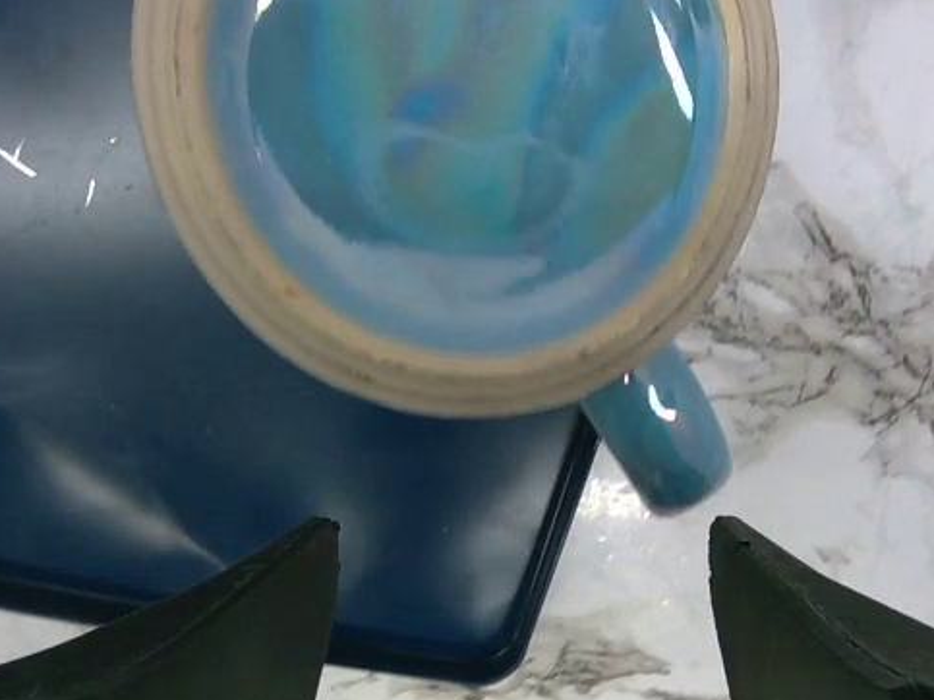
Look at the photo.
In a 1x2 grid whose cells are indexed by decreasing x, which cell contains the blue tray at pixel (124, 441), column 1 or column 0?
column 1
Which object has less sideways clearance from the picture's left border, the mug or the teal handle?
the mug
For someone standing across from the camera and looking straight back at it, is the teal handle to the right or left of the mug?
left
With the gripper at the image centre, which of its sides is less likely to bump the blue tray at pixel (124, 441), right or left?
right
